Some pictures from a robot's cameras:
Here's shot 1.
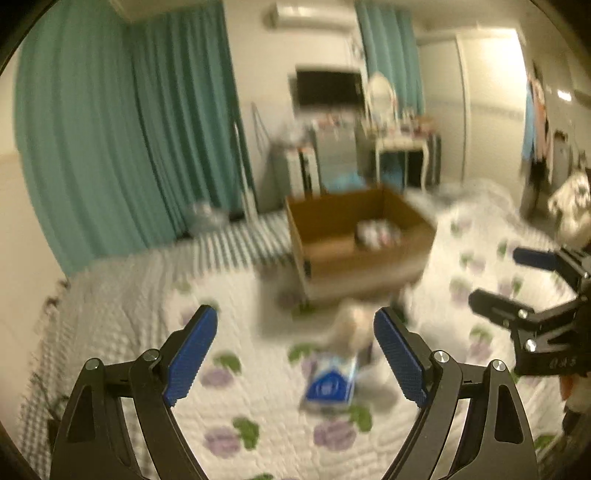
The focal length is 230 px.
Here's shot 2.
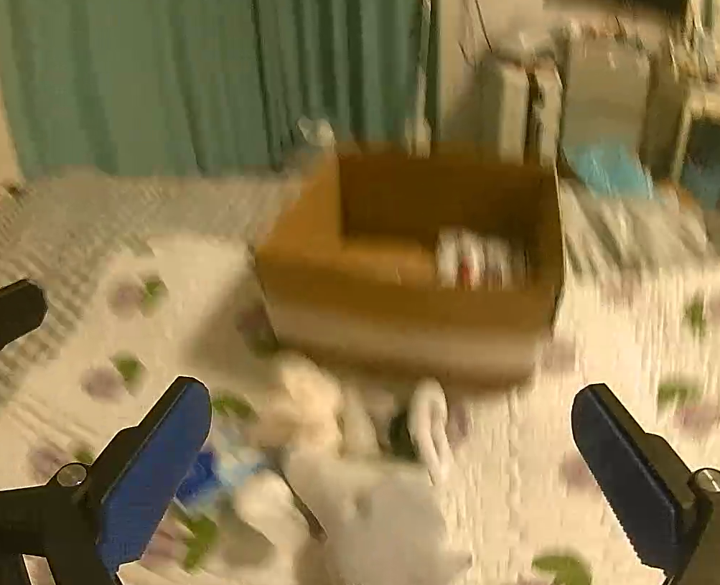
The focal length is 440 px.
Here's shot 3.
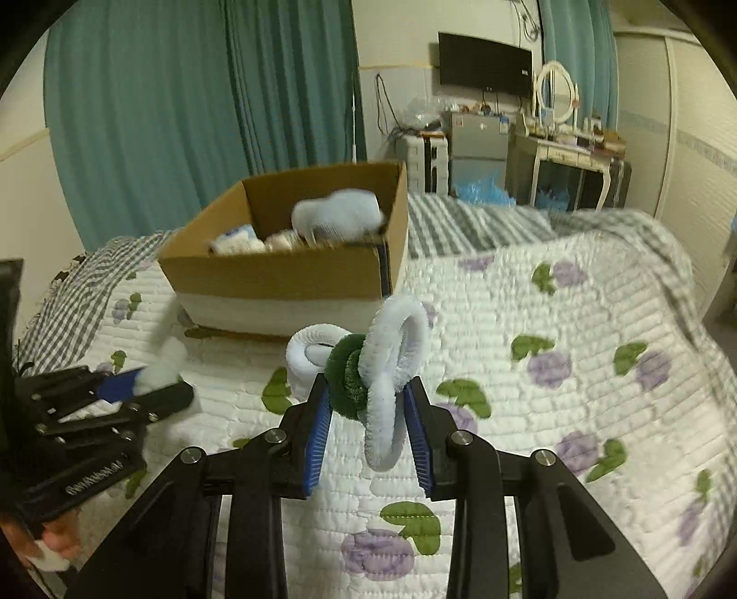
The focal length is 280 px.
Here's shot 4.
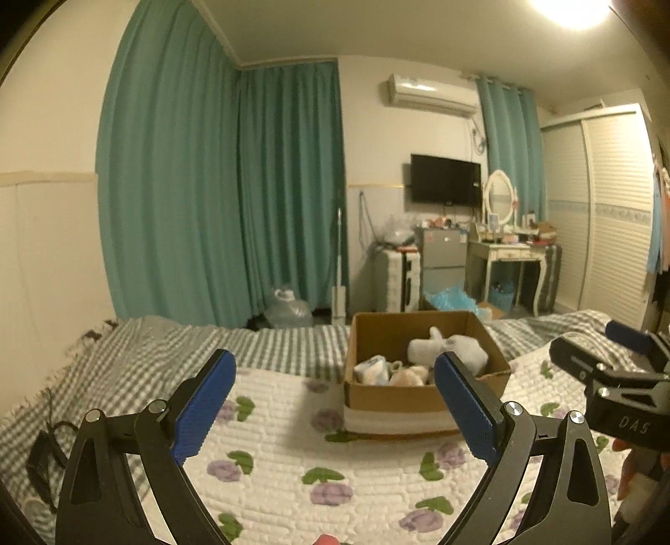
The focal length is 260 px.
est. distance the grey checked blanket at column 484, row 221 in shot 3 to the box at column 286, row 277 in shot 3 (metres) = 0.342
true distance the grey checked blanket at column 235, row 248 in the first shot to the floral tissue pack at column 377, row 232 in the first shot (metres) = 0.300
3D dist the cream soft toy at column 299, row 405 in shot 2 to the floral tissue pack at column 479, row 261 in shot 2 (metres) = 0.184
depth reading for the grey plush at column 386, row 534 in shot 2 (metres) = 0.206
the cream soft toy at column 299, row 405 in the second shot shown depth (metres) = 0.277
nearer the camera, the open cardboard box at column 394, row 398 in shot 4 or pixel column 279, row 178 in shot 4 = open cardboard box at column 394, row 398 in shot 4
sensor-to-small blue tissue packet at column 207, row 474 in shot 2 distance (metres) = 0.265
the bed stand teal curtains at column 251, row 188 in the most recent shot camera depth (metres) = 2.006
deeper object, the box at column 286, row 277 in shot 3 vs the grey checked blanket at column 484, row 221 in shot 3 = grey checked blanket
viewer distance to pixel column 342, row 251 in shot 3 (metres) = 0.180
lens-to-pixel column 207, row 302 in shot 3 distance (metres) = 0.233
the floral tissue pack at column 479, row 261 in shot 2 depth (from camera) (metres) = 0.353
